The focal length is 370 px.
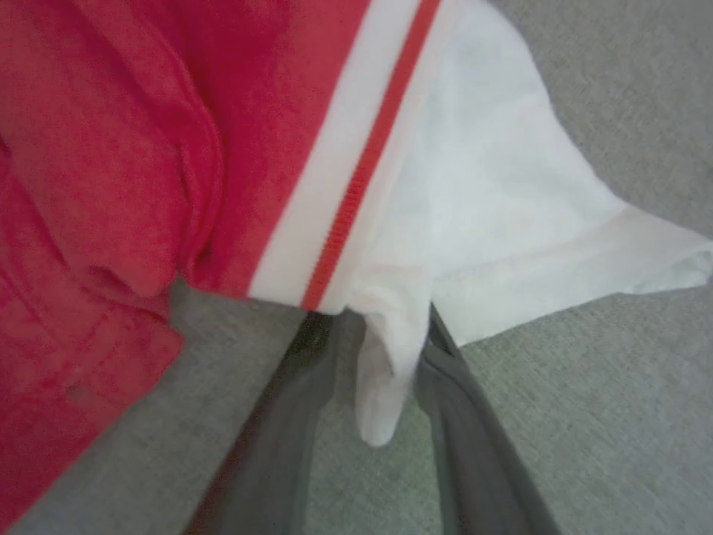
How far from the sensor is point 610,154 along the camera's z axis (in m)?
0.112

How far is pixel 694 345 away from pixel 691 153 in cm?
6.5

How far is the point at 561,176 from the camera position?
3.86 inches

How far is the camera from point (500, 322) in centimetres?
9.9

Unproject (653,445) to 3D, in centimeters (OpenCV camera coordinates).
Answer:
(9.0, 5.4, 10.7)

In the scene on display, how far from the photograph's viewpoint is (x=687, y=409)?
111 millimetres

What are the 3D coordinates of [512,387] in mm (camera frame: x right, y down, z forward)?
(43, 33, 99)

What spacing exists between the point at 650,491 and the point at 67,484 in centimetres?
15.8

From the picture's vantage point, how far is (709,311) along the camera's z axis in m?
0.116

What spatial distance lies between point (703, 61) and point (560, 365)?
0.129 m

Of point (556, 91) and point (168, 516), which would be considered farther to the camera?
point (556, 91)

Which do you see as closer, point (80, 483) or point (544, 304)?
point (80, 483)

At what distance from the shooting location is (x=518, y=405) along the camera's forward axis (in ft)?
0.324

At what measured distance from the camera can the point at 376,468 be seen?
9.2cm

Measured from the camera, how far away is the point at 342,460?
90mm

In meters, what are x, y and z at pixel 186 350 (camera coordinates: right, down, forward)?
(-0.040, 0.020, 0.086)

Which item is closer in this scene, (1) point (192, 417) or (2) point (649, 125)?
(1) point (192, 417)

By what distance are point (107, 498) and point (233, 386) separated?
0.122 ft

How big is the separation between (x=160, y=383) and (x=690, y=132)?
181 mm

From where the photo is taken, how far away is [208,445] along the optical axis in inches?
3.34

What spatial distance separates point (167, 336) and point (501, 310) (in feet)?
0.278
